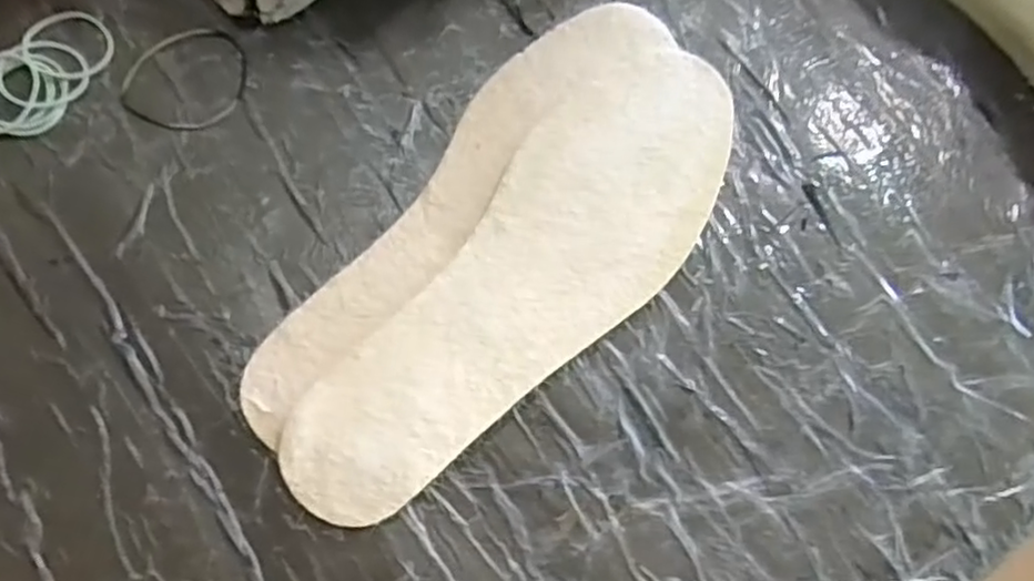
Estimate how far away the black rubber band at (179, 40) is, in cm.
38.4
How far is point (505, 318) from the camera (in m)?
0.345
